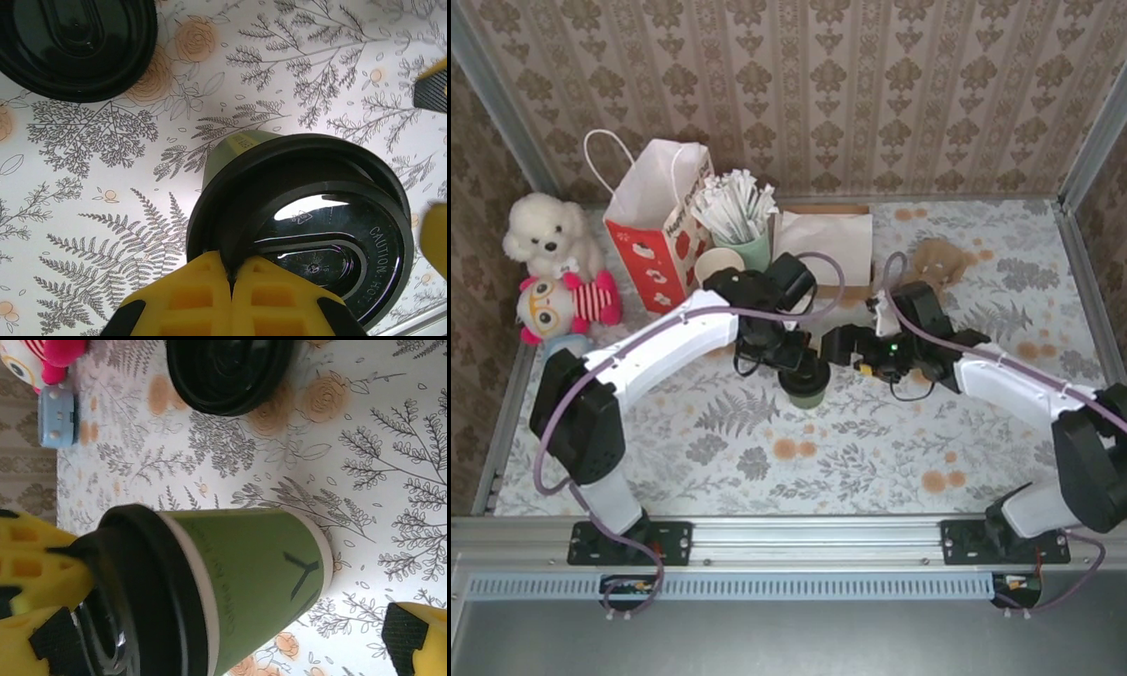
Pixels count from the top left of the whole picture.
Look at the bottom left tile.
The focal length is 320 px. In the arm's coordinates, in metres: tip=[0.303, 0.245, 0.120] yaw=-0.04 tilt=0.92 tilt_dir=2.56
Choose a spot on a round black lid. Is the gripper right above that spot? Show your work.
Round black lid: at (138, 604)
Where the gripper would land: (382, 561)
Error right in the picture: about -0.023 m
Error up in the picture: about 0.003 m
Picture right, in the arm's axes = (cos(yaw), sin(yaw)) = (cos(-0.04), sin(-0.04)) = (0.999, -0.040)
Picture up, in the arm's axes = (-sin(yaw), cos(yaw)) = (0.040, 0.999)
Move = error right * picture right + error up * picture up = -0.023 * (0.999, -0.040) + 0.003 * (0.040, 0.999) = (-0.023, 0.004) m
Goal = tip + move = (0.303, 0.245) + (-0.023, 0.004) = (0.280, 0.249) m
Distance to move = sqrt((-0.023)^2 + 0.004^2) = 0.023 m
Lined up (within 0.02 m)? 0.023 >= 0.02, so no
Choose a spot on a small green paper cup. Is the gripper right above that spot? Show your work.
Small green paper cup: at (265, 572)
Where the gripper would land: (382, 561)
Error right in the picture: about -0.019 m
Error up in the picture: about 0.004 m
Picture right, in the arm's axes = (cos(yaw), sin(yaw)) = (cos(-0.04), sin(-0.04)) = (0.999, -0.040)
Picture up, in the arm's axes = (-sin(yaw), cos(yaw)) = (0.040, 0.999)
Move = error right * picture right + error up * picture up = -0.019 * (0.999, -0.040) + 0.004 * (0.040, 0.999) = (-0.019, 0.005) m
Goal = tip + move = (0.303, 0.245) + (-0.019, 0.005) = (0.284, 0.250) m
Distance to move = sqrt((-0.019)^2 + 0.005^2) = 0.01965 m
Lined up (within 0.02 m)? 0.01965 < 0.02, so yes
